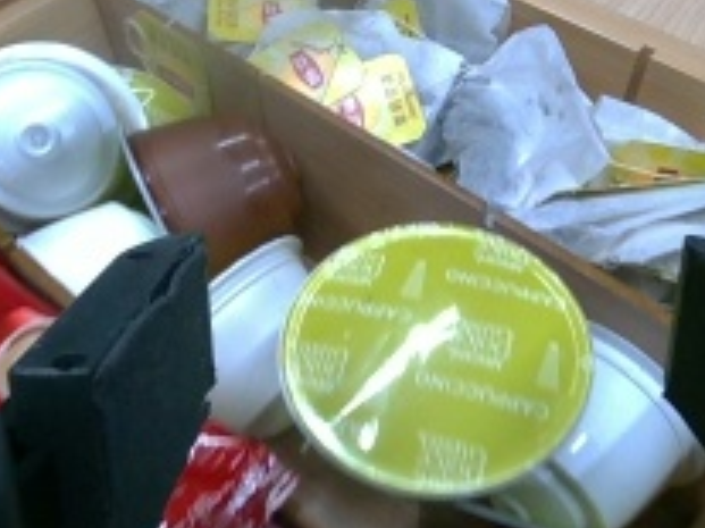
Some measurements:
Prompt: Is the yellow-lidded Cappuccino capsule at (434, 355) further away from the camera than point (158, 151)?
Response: no

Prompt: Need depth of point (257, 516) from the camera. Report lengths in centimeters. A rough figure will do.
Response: 11 centimeters, roughly.

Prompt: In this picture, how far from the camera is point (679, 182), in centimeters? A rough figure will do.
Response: The depth is 16 centimeters.

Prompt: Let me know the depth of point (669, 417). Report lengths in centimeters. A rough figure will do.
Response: I'd say 15 centimeters.

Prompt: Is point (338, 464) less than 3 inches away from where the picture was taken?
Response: no

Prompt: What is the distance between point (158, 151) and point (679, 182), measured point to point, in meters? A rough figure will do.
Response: It comes to 0.12 meters.

